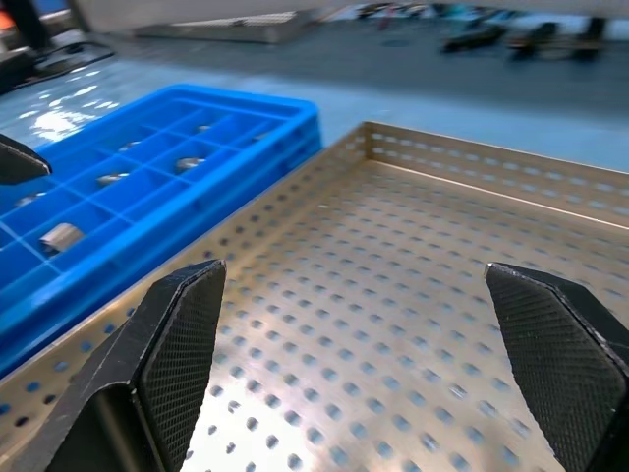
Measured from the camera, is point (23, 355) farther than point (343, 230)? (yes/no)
no

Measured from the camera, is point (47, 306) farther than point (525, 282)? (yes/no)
yes

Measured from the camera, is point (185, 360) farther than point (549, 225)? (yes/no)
no

